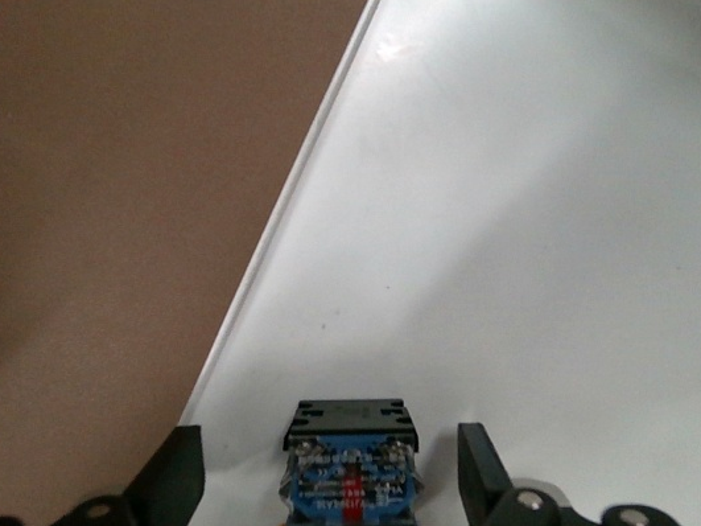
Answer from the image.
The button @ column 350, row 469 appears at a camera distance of fifteen centimetres.
